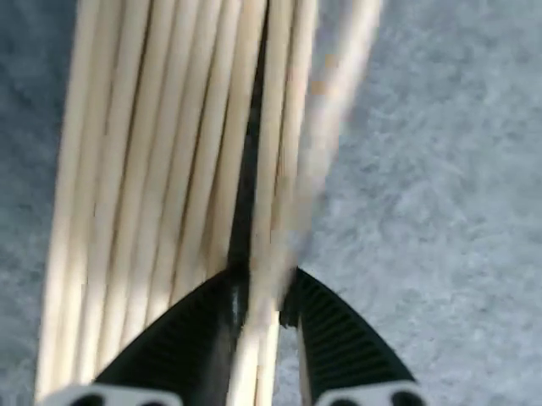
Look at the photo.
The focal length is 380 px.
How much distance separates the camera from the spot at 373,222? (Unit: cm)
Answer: 12.5cm
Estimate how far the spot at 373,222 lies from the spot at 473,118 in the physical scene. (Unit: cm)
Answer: 4.4cm
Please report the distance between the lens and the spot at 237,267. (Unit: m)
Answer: 0.117m
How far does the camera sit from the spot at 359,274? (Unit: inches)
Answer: 5.1in
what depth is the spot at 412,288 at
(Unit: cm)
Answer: 13.2cm
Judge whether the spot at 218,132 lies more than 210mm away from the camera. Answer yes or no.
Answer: no
